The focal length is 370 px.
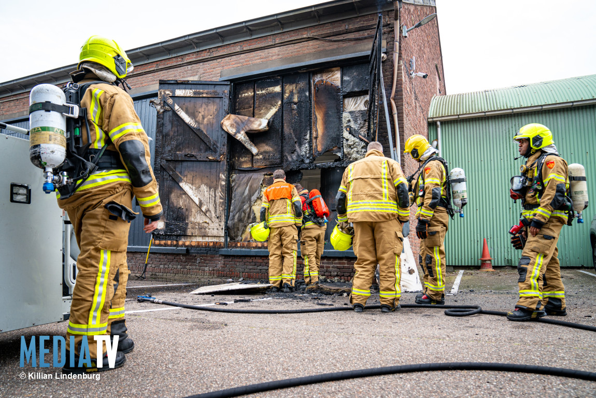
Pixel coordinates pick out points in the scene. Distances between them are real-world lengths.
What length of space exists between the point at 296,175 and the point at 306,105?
5.01 feet

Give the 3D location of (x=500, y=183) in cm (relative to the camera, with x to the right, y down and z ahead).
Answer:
(556, -41, 1017)

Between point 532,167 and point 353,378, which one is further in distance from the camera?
point 532,167

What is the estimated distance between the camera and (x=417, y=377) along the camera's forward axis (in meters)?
2.06

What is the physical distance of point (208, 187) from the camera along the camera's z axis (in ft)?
27.5

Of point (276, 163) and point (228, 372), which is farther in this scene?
point (276, 163)

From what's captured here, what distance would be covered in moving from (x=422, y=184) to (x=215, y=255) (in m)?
5.17

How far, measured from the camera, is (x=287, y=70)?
830 cm

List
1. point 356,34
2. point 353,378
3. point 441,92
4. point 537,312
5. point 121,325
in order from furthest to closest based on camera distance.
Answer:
point 441,92 → point 356,34 → point 537,312 → point 121,325 → point 353,378

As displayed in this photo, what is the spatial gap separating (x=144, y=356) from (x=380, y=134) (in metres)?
6.01

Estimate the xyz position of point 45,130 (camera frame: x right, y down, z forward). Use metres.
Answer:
(-1.47, -0.40, 2.16)

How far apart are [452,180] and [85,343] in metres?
4.64

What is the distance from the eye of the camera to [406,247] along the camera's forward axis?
6.35 m

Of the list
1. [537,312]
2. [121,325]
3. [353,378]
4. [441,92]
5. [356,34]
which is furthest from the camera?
[441,92]

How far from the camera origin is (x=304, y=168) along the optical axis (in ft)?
26.1

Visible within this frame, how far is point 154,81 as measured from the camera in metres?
10.1

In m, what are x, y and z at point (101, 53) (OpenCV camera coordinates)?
(-1.38, -1.02, 2.61)

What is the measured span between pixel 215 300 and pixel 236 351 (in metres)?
2.97

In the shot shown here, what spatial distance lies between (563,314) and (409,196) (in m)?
1.98

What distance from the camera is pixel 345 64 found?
777 centimetres

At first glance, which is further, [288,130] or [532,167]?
[288,130]

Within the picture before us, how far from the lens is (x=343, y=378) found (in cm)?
202

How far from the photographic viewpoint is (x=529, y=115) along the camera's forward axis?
1020 centimetres
